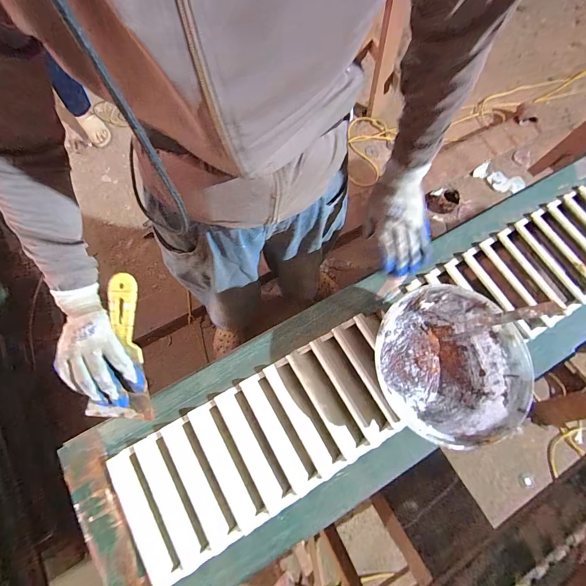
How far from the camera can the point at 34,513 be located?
0.838m

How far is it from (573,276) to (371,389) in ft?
1.381

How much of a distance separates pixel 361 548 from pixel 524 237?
1.144m

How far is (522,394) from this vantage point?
1.415ft

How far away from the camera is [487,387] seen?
0.474 m

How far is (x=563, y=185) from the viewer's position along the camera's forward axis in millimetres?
626

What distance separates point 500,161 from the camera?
1554mm

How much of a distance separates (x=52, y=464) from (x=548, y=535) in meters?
1.269

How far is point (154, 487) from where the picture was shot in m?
0.421

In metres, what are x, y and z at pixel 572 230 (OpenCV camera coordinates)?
(0.497, -0.112, 0.588)

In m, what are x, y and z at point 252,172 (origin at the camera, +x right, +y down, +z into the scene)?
(-0.040, -0.115, 0.292)

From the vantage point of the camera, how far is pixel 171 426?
44.4cm

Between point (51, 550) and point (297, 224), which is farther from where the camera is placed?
point (51, 550)

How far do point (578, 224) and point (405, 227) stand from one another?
33.3 centimetres

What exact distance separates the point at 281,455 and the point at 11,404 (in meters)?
1.003

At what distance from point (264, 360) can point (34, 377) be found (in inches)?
41.23

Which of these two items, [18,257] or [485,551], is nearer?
[485,551]

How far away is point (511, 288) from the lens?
55.7 centimetres

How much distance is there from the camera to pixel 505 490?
1.150 metres

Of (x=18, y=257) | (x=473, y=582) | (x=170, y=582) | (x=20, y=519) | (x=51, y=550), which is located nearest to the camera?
(x=170, y=582)

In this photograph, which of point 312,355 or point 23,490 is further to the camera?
point 23,490

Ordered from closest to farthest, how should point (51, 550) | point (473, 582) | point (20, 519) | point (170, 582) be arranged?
point (170, 582) → point (473, 582) → point (20, 519) → point (51, 550)

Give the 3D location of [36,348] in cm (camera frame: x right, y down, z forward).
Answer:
(-94.8, 20.4, 108.7)
